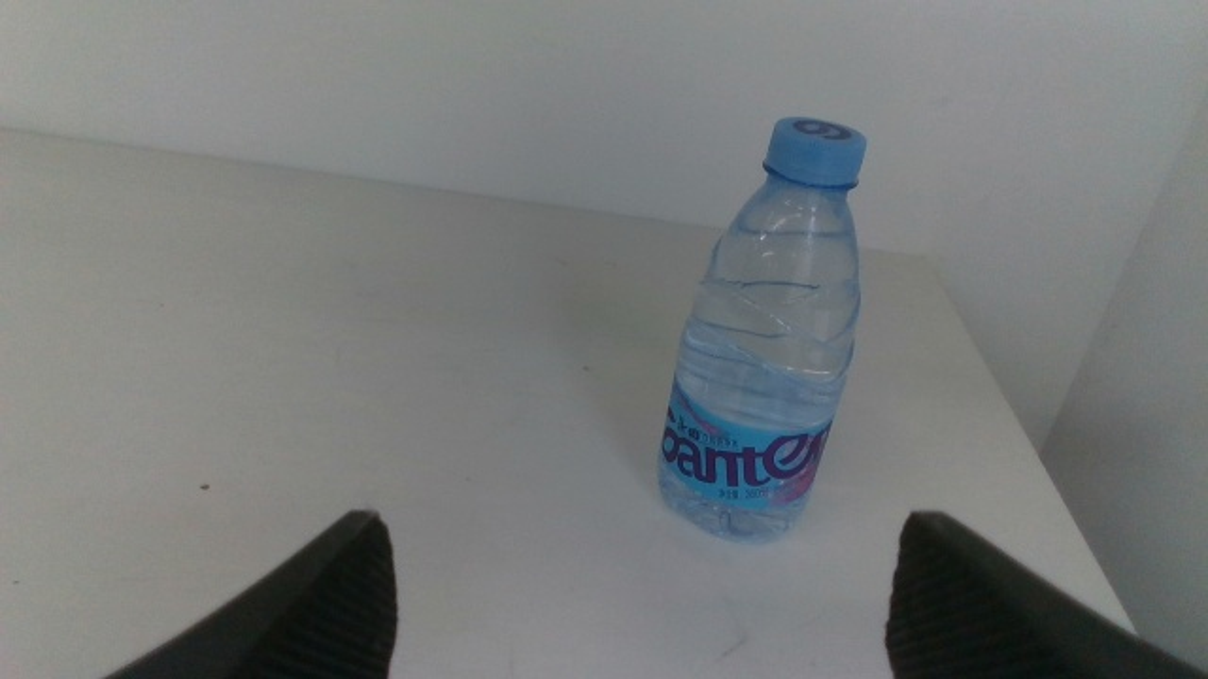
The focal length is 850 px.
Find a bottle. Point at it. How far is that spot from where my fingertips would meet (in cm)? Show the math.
Where the fingertips would meet: pixel (644, 574), depth ≈ 11.9 cm
Bottle: pixel (769, 329), depth ≈ 29.8 cm
Forward = object depth - fingertip depth = 29.8 - 11.9 = 17.9 cm
Right of the fingertips ≈ 5.5 cm
Down from the fingertips ≈ -3.7 cm
Straight-line distance = √(forward² + right² + down²) = √(17.9² + 5.5² + (-3.7)²) = 19.1 cm
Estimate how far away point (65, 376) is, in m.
0.39
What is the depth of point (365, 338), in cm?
44.8
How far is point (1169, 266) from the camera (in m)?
0.57
